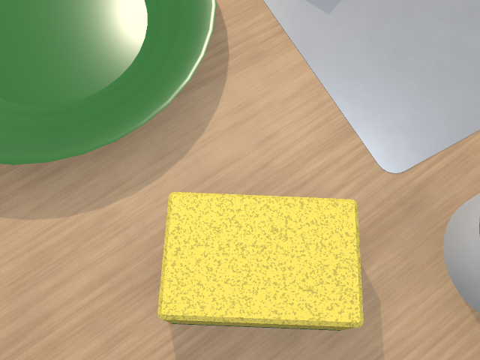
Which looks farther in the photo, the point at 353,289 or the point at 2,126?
the point at 2,126

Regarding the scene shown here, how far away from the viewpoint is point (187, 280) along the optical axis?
21.1 centimetres

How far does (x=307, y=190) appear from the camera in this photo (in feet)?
0.882

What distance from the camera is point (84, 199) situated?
26.5cm

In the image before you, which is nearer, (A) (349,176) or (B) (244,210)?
(B) (244,210)

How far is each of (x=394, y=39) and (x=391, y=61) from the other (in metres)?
0.018

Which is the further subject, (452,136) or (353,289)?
(452,136)

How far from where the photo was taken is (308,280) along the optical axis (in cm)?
21.2

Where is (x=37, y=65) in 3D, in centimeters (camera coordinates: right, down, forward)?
(-12.6, -7.1, 29.0)

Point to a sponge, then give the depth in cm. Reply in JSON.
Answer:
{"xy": [261, 262], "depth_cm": 21.5}

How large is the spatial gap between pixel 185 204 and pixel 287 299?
65 millimetres

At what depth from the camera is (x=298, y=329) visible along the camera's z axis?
0.242 meters

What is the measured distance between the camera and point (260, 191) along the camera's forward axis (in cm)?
26.8

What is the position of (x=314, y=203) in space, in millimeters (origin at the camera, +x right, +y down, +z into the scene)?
(36, 11, 225)

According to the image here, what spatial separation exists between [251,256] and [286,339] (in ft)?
0.185

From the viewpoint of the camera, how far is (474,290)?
0.236 metres

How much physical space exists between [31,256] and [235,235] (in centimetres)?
11.7

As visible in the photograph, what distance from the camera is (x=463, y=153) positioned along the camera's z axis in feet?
0.915
